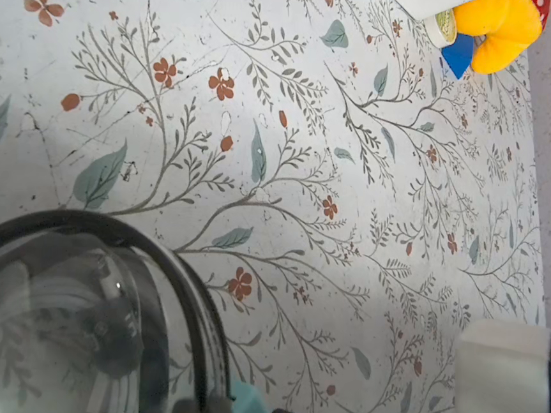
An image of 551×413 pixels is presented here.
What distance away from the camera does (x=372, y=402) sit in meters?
0.28

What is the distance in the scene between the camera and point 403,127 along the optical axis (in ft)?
1.17

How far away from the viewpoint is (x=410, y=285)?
0.34 m

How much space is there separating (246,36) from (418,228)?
205 mm

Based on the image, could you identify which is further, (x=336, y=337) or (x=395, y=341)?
(x=395, y=341)

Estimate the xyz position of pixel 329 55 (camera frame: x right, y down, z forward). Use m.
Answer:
(0.033, -0.095, 0.287)

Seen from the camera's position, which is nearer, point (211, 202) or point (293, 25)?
point (211, 202)

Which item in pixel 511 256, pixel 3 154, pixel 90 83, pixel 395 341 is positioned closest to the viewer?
pixel 3 154

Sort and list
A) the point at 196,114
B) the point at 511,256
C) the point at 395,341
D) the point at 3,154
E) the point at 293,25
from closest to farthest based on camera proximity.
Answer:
the point at 3,154, the point at 196,114, the point at 293,25, the point at 395,341, the point at 511,256

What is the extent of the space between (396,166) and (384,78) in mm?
65

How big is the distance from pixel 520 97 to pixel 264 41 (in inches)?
18.98

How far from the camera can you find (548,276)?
0.66 metres

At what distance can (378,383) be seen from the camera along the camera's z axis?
29.1 centimetres

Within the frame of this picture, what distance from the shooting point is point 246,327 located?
0.21 meters

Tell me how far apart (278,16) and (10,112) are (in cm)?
16.6

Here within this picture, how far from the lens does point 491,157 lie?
0.50m

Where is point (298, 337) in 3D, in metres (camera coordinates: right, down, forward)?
(0.010, 0.065, 0.238)

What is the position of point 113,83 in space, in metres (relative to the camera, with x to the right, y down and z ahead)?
(-0.068, -0.048, 0.167)

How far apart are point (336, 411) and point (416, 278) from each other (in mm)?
126

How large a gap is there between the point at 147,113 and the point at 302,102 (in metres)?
0.11

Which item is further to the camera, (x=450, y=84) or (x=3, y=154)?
(x=450, y=84)

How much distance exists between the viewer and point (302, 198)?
252 millimetres

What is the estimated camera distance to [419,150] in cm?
37.3
